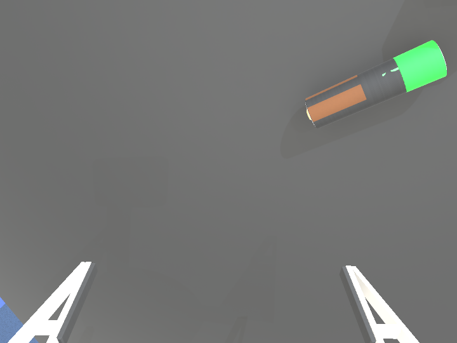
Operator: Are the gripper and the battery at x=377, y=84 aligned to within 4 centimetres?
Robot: no
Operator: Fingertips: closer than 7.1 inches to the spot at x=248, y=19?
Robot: yes
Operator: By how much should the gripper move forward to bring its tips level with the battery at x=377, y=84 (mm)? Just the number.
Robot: 41
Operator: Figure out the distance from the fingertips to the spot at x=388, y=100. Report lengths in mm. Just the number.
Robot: 99
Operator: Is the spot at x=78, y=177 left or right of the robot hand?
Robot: left
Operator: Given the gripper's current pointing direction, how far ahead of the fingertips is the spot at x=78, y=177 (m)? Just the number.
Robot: 0.093
